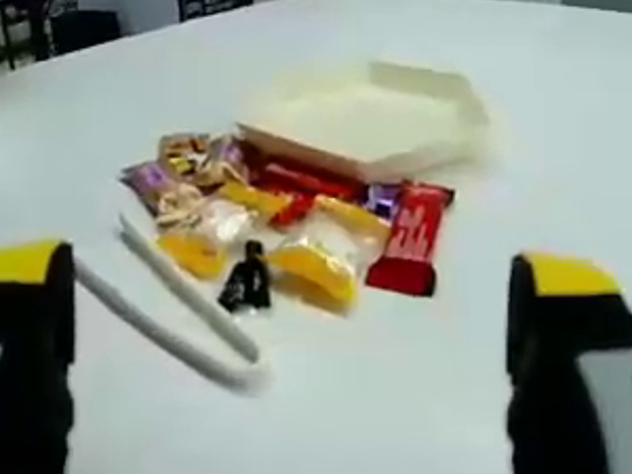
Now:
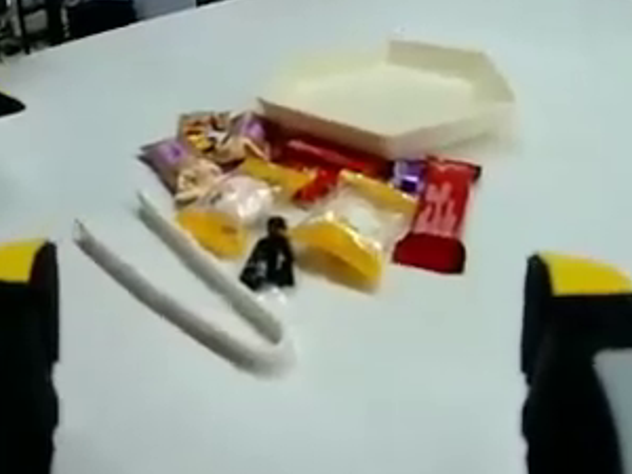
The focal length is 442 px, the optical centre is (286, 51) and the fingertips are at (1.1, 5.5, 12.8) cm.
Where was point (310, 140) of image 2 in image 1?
[288, 164]
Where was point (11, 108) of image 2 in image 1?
out of view
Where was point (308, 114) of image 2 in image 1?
[286, 139]
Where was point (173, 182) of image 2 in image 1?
[155, 205]
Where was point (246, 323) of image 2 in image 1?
[225, 344]
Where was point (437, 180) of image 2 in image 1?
[410, 204]
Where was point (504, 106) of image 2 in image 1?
[480, 129]
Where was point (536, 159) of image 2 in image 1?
[511, 180]
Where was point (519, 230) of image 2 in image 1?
[493, 250]
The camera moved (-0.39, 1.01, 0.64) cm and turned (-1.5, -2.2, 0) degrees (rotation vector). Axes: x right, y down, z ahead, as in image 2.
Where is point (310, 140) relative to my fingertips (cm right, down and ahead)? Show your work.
Match in image 1: (288, 164)
Lens distortion: too large to triangulate
Depth: about 30.2 cm
Right of the camera = (x - centre x) * depth / focal length = (310 - 286) * 30.2 / 442 = 1.6 cm
Down from the camera = (y - centre y) * depth / focal length = (140 - 51) * 30.2 / 442 = 6.1 cm
Offset = (right, down, depth) - fingertips = (1.6, 6.1, 30.2) - (1.1, 5.5, 12.8) = (0.5, 0.6, 17.4) cm
Between the fingers? no
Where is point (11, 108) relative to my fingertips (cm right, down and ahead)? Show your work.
Match in image 1: out of view, so can't triangulate
Depth: about 26.9 cm
Right of the camera: about -19.6 cm
Down from the camera: about 4.1 cm
Offset = (right, down, depth) - fingertips = (-19.6, 4.1, 26.9) - (1.1, 5.5, 12.8) = (-20.7, -1.4, 14.1) cm
Between the fingers? no
